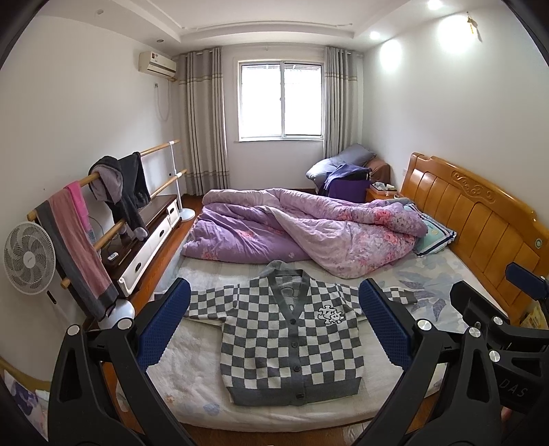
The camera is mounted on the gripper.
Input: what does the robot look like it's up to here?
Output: it looks like it's about to fold a checkered cardigan that's been laid out flat.
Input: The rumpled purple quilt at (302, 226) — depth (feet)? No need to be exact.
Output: Approximately 4 feet.
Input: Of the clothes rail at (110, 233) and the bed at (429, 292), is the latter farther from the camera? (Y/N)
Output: N.
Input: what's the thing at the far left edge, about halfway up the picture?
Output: it's a white electric fan.
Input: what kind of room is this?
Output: it's a bedroom with pale walls and a tall window.
